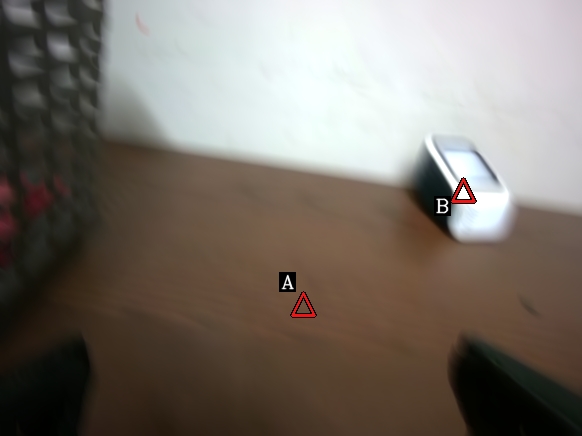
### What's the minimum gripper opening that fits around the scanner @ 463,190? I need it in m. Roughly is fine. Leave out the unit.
0.14

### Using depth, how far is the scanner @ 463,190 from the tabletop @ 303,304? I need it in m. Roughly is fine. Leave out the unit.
0.25

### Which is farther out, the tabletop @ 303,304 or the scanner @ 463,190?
scanner

